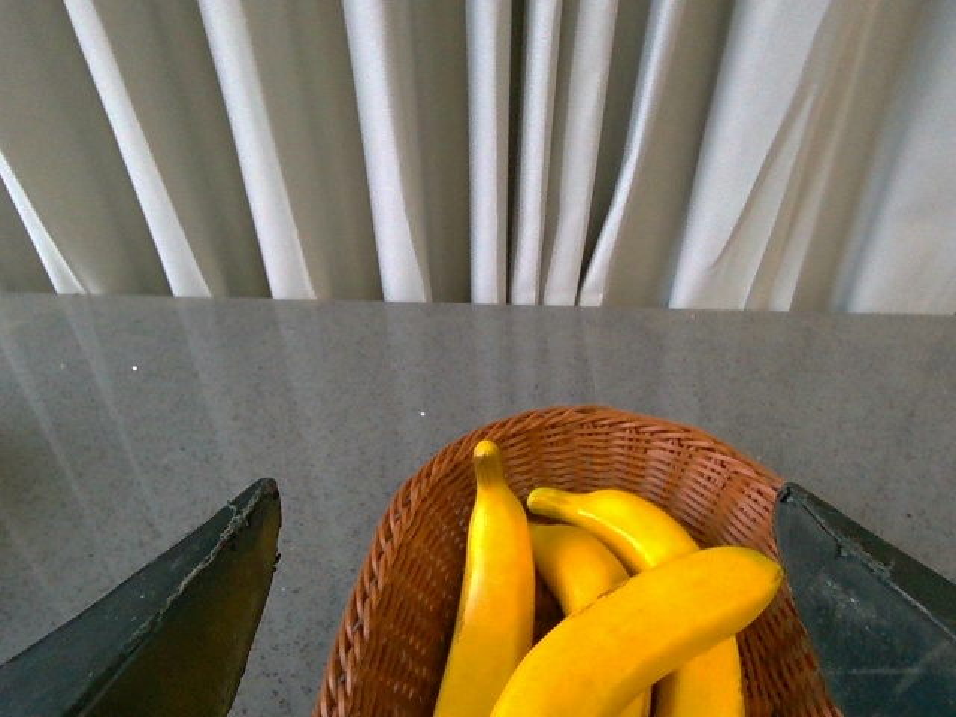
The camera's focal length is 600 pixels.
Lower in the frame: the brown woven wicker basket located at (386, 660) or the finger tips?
The brown woven wicker basket located at (386, 660)
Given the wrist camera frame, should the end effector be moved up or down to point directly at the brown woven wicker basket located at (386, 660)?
Down
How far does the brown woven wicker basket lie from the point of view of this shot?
26.8 cm
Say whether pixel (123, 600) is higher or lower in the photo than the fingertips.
Lower
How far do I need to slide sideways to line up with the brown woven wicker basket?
5.0 cm left
